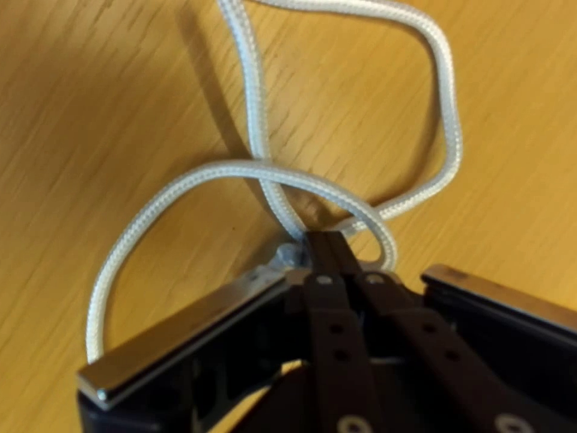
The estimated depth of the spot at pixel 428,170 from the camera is 19 centimeters.
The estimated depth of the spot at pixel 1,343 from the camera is 15 centimeters.
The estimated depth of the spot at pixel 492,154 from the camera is 20 centimeters.
